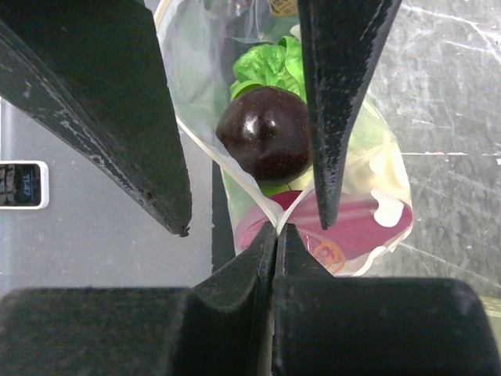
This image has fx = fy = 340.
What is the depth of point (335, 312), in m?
0.032
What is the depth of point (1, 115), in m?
0.565
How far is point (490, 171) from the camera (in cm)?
41.6
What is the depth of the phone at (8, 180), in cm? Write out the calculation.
Physical size: about 7.7 cm
Opposite edges: (8, 161), (8, 208)
Size in the image = 208 - 161 = 47 px
Depth = focal length * physical size / size in the image = 340 * 7.7 / 47 = 55.7 cm
